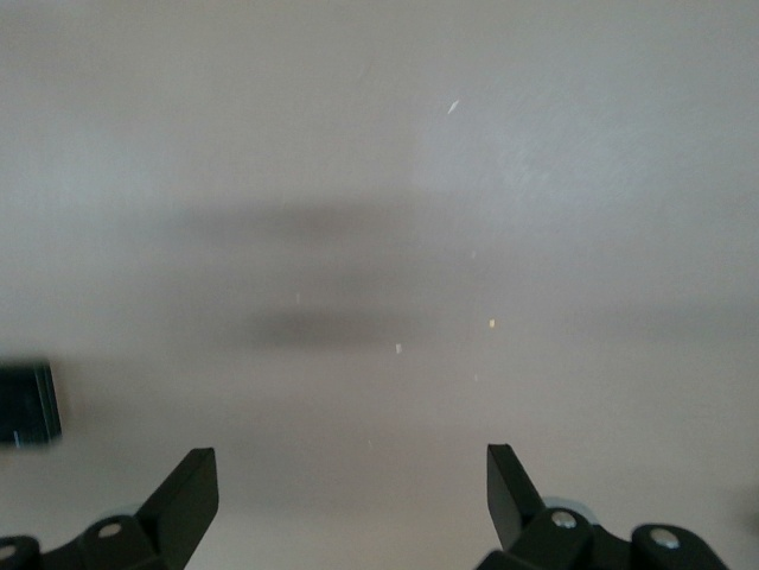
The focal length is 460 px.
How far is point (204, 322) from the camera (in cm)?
41.2
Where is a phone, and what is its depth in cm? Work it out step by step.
Position in the image: (26, 403)
Opposite edges: (30, 362), (30, 447)
Span in the image = 447 - 362 = 85 px
Physical span: about 8.4 cm
Depth = focal length * physical span / span in the image = 460 * 8.4 / 85 = 45.5 cm
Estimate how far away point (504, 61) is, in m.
0.344
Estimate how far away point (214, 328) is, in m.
0.412
